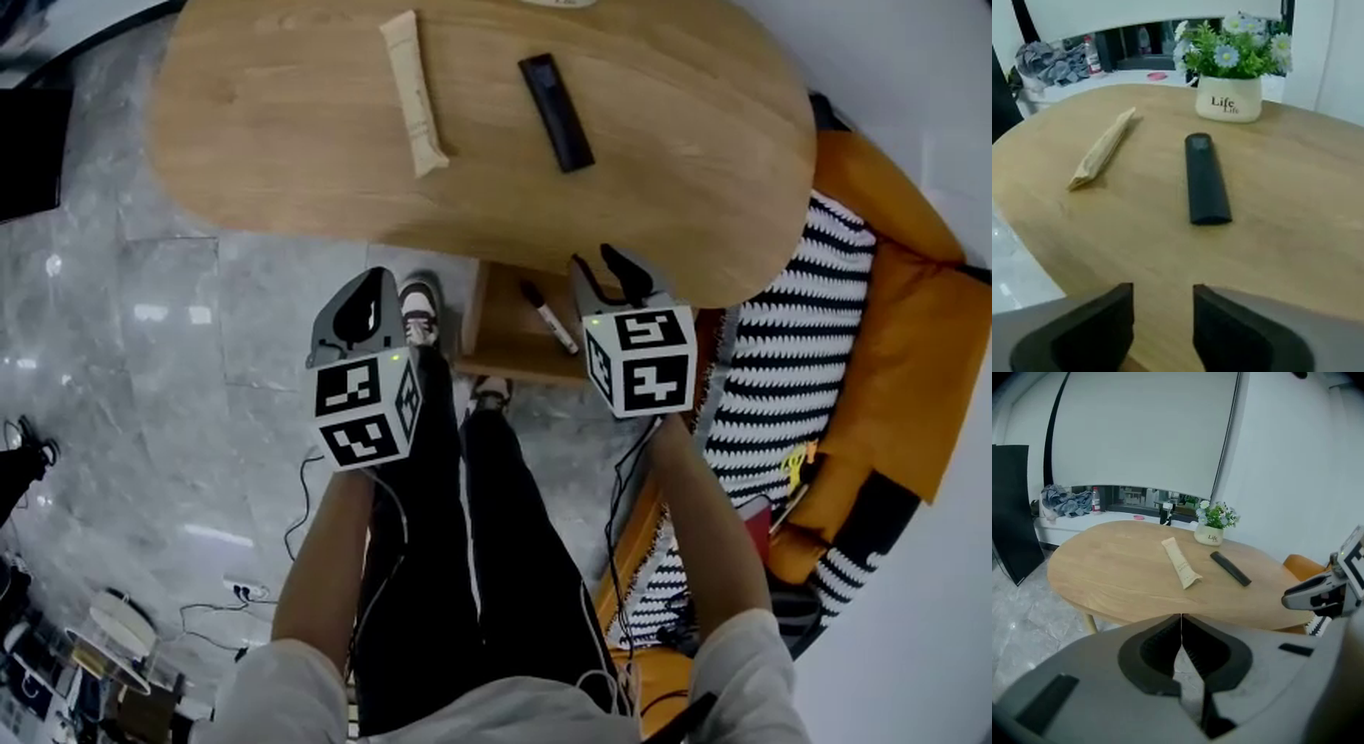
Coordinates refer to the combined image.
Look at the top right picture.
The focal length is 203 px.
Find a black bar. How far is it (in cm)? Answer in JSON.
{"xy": [1202, 178], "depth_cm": 23.6}
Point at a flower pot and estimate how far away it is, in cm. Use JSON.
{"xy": [1230, 76], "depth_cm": 30.2}
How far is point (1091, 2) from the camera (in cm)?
78.0
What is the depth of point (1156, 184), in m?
0.258
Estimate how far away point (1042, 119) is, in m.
0.490
